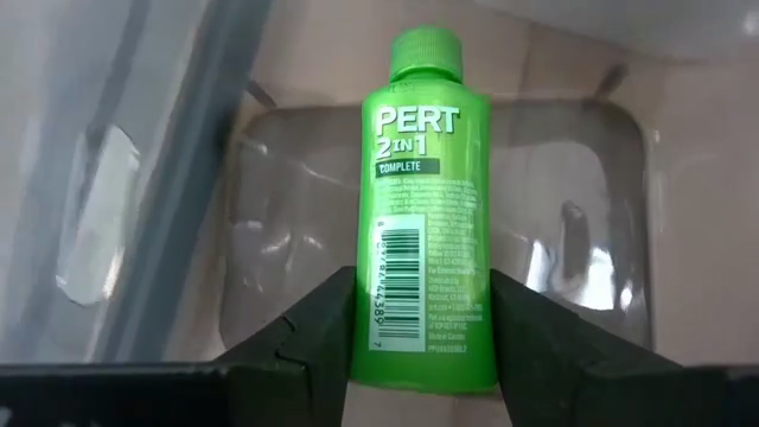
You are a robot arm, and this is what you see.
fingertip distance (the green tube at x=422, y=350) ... 3cm
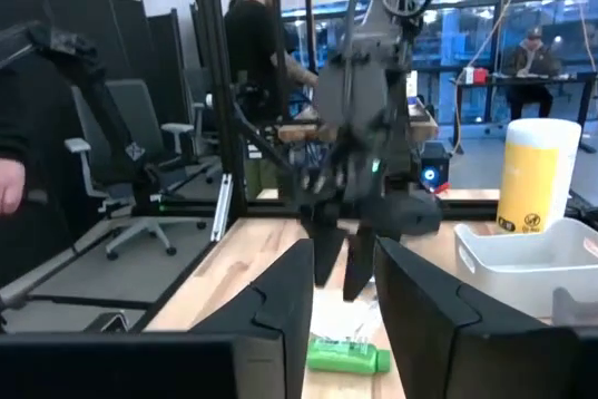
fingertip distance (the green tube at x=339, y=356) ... 34cm
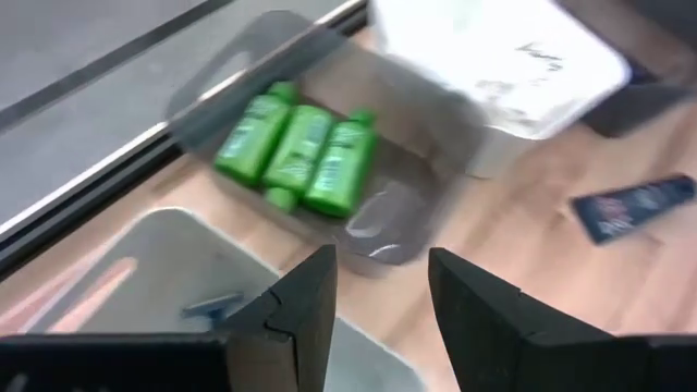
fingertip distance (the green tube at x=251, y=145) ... 20cm
